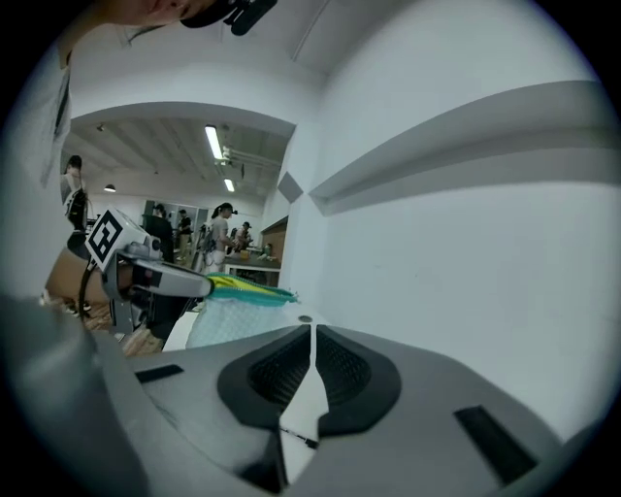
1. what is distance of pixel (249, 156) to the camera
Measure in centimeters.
285.5cm
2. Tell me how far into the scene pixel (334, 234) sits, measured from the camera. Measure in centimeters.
96.1cm
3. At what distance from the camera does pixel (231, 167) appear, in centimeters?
340.0cm
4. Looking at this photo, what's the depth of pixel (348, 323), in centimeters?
69.4cm
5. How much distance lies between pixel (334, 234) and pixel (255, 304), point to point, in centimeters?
82.9cm
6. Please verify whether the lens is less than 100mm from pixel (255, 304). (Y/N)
N
